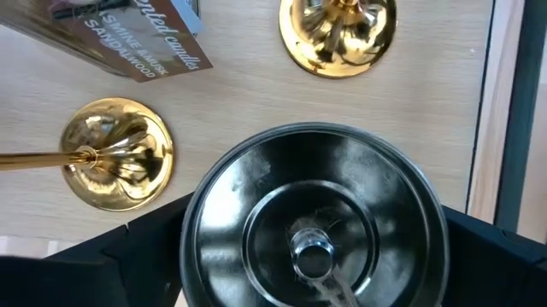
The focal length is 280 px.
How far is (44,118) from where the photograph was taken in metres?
0.165

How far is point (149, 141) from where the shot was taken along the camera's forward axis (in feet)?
0.528

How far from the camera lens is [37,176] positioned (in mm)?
166

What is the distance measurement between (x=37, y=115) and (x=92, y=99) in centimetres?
3.5

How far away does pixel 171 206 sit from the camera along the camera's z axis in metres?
0.088

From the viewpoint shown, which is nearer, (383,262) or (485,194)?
(383,262)

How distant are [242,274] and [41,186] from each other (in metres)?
0.161

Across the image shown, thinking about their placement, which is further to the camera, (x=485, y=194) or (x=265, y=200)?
(x=485, y=194)

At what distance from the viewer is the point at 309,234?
0.072 m

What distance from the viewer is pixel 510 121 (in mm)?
160

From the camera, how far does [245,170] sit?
7.5cm

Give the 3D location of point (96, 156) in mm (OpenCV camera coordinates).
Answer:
(-101, 0, 154)

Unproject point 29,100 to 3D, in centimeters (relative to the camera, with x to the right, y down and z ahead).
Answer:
(-14.8, -3.4, 16.5)

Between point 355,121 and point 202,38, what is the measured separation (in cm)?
10.3

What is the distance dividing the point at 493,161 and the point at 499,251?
0.129 metres

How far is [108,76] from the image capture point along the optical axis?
164 mm

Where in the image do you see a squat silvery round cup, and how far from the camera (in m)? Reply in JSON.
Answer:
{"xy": [312, 214], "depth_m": 0.077}
